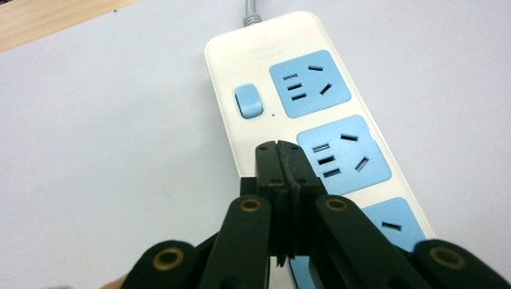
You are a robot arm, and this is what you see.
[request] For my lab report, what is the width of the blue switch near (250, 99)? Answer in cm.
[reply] 1.2 cm
